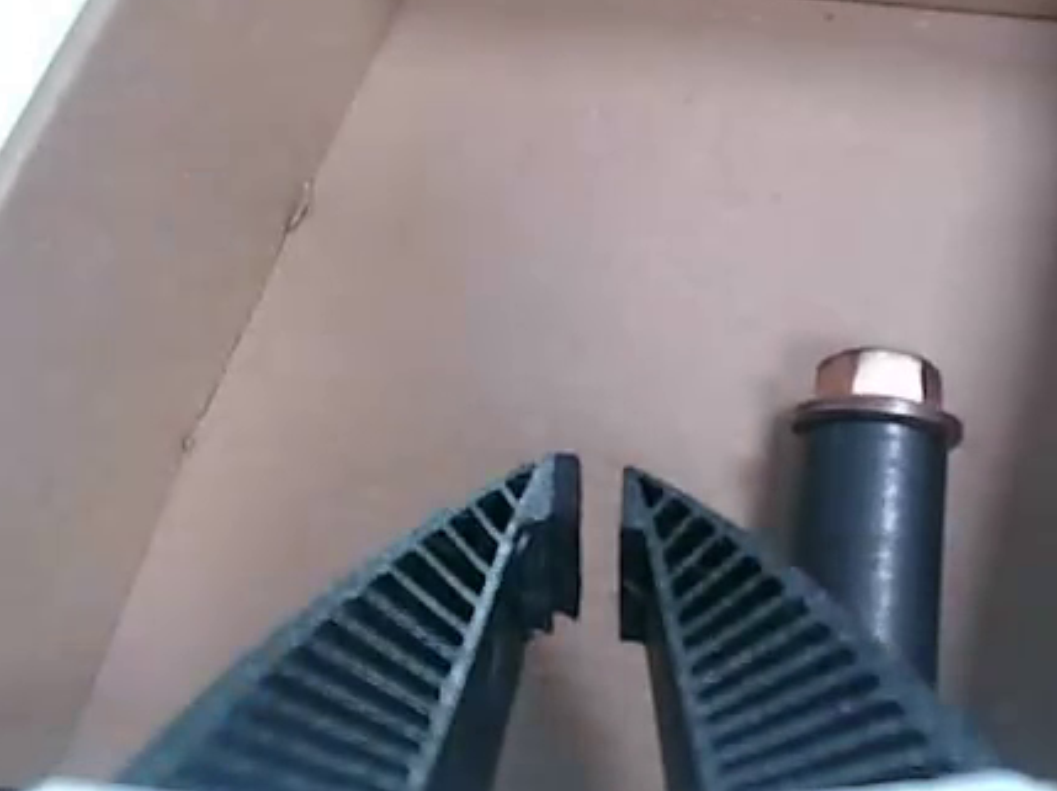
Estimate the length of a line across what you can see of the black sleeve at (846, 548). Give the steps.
Actual span ≈ 2.0 cm
Opposite edges: (791, 546), (943, 554)
Apparent span = √((943 − 791)² + (554 − 546)²) = 152 px
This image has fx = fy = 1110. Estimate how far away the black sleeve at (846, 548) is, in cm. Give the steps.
Distance from the camera = focal length × actual span ÷ apparent span = 1110 × 2.0 ÷ 152 = 14.6 cm
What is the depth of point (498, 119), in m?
0.21
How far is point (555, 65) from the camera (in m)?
0.21
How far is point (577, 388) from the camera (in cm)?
18.3
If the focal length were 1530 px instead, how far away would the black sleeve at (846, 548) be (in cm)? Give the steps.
Distance from the camera = focal length × actual span ÷ apparent span = 1530 × 2.0 ÷ 152 = 20.1 cm
